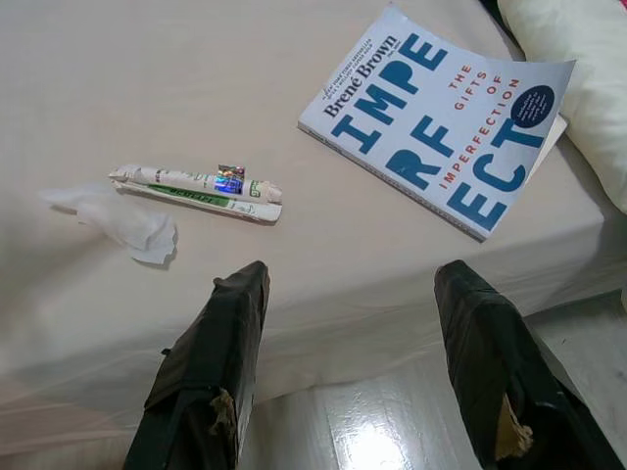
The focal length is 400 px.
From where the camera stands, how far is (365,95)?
1.172 feet

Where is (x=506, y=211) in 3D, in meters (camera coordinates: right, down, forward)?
(0.152, -0.018, 0.311)

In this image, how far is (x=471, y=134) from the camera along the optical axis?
33.3 cm

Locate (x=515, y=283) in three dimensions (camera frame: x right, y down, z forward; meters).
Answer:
(0.183, 0.045, 0.357)

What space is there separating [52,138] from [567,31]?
1.546 ft

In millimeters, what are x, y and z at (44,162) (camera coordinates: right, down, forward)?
(-240, -65, 349)

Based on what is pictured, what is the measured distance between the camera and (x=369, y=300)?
328 mm

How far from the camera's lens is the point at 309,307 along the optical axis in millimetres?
319

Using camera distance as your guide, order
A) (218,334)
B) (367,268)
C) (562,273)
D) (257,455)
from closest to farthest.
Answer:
1. (218,334)
2. (367,268)
3. (562,273)
4. (257,455)

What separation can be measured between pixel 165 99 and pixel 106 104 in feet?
0.184

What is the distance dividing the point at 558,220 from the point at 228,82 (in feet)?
1.065

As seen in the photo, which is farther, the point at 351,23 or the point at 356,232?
the point at 351,23

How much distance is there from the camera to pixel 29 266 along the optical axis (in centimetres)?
31.2

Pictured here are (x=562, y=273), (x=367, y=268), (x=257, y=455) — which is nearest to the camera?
(x=367, y=268)

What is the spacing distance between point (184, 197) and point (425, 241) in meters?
0.202

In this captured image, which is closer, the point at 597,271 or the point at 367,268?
the point at 367,268

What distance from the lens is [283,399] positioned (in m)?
0.662

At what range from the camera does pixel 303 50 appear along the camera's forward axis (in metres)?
0.401

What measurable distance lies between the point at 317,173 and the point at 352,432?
0.475 meters

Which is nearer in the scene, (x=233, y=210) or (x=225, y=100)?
(x=233, y=210)

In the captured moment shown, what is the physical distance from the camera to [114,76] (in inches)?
15.36

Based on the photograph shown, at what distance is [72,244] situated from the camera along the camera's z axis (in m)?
0.319

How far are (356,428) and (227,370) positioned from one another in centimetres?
64.9
